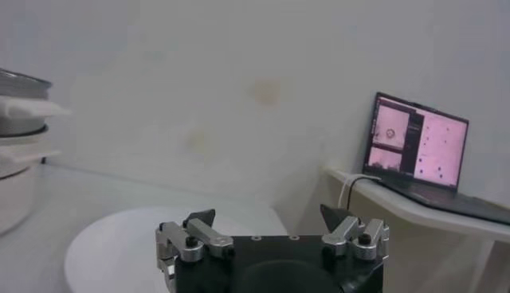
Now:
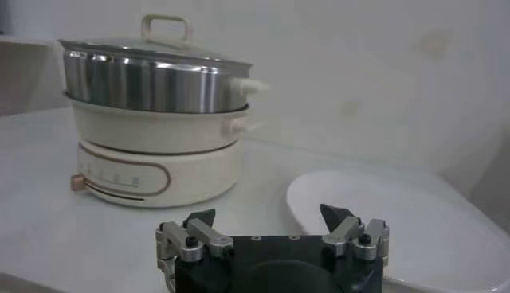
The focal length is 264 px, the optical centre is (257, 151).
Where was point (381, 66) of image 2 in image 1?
[222, 105]
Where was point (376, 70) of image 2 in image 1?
[218, 108]
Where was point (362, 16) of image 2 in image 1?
[205, 57]
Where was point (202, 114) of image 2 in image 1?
out of view
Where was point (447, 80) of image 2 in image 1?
[276, 124]
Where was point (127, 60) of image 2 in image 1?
out of view
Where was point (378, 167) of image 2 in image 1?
[218, 201]
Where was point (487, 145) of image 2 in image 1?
[307, 181]
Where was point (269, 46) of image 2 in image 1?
[110, 70]
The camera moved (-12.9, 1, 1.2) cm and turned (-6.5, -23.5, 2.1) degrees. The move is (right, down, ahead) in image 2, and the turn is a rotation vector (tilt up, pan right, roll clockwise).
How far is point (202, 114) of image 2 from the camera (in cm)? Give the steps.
Same point in image 1: out of view, so can't triangulate
Depth ≈ 35.9 cm
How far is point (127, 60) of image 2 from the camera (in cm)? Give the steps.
Same point in image 1: out of view, so can't triangulate
Depth ≈ 30.7 cm
